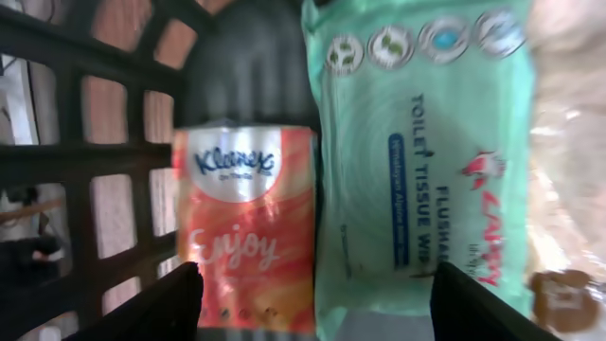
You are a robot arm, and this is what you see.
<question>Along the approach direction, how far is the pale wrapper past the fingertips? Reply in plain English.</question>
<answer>The pale wrapper: 0.6 centimetres.</answer>
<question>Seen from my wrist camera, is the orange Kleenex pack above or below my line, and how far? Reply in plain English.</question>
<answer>The orange Kleenex pack is 0.6 centimetres up.</answer>
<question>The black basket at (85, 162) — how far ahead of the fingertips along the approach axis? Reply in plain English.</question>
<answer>About 1.0 centimetres.</answer>
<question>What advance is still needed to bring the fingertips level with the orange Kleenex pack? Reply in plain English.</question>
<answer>Something like 1.9 centimetres.</answer>
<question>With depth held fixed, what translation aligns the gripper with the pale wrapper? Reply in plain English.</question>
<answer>The offset is 8.9 centimetres to the right and 1.2 centimetres down.</answer>
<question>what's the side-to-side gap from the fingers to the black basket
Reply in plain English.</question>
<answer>6.3 centimetres to the left to line up with the black basket.</answer>
